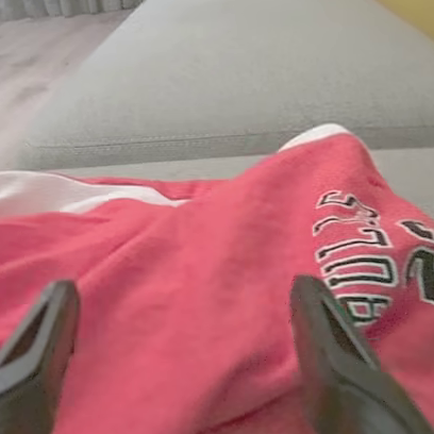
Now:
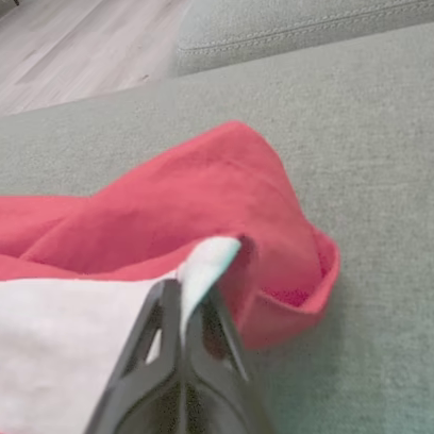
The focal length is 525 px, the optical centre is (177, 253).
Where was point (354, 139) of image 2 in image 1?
hidden
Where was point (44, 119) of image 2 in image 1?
out of view
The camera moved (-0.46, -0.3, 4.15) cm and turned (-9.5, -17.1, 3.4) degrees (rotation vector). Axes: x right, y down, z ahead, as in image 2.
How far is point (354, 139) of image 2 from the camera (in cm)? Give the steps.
Same point in image 1: hidden, so can't triangulate
Estimated depth ≈ 22.1 cm
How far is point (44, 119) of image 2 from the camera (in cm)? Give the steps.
Same point in image 1: out of view, so can't triangulate
Estimated depth ≈ 37.8 cm
